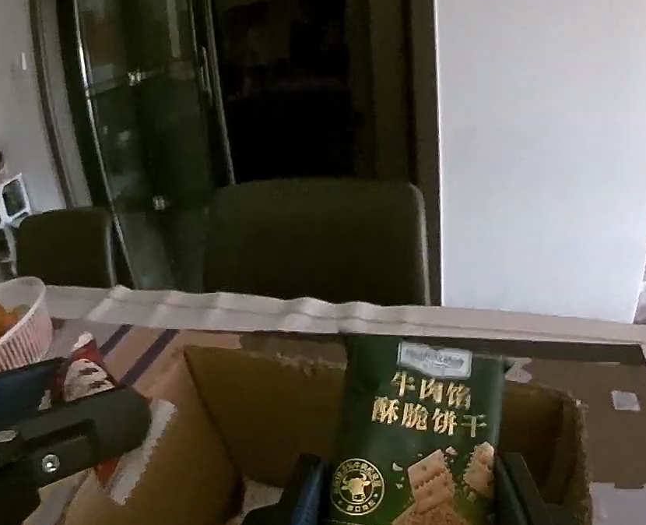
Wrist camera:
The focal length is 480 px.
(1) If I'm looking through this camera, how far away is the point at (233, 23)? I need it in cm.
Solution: 145.8
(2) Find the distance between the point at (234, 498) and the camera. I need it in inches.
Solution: 13.1
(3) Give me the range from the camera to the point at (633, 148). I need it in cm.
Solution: 102.8
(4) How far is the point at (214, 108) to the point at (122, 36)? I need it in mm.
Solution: 532
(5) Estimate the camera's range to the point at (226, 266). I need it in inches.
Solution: 31.0
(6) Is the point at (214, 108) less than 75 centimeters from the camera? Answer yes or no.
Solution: no
